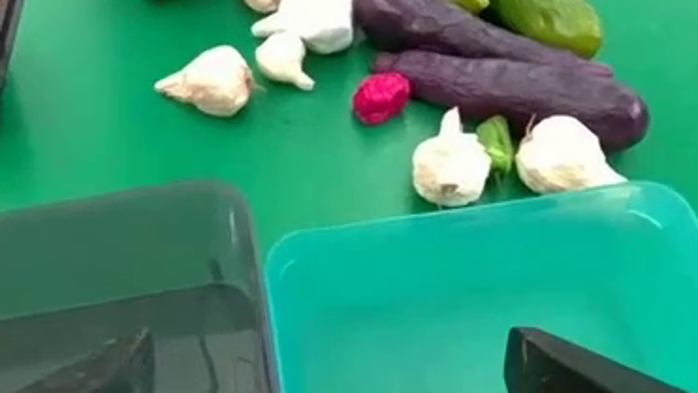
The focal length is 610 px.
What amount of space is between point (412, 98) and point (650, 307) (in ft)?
0.605

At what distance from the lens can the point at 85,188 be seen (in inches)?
14.22

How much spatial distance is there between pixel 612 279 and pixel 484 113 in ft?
0.390

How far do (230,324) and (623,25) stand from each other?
32.7 centimetres

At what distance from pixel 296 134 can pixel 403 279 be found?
0.418ft

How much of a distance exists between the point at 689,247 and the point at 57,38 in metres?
0.416

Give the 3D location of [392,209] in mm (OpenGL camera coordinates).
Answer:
(24, -8, -357)

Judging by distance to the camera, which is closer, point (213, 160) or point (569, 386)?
point (569, 386)

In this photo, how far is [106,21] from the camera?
44.8cm

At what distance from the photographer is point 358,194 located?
362mm

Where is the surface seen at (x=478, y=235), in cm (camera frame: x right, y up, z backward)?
(5.9, -1.9, -29.1)

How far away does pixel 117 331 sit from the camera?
307mm

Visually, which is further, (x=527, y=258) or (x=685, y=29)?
(x=685, y=29)

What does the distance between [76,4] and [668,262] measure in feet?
1.399

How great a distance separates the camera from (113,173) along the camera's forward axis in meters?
0.368

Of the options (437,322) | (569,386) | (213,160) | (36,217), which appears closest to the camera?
(569,386)

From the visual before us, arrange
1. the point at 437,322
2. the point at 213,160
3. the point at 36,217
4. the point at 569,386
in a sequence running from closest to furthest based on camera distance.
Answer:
the point at 569,386
the point at 36,217
the point at 437,322
the point at 213,160

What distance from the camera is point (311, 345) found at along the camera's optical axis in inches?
12.06

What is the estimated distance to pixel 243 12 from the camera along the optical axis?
45.3cm

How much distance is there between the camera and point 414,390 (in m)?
0.295

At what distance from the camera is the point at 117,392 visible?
0.072 metres

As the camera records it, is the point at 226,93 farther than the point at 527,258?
Yes

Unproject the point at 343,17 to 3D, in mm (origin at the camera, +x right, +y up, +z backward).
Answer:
(-5, 115, -411)
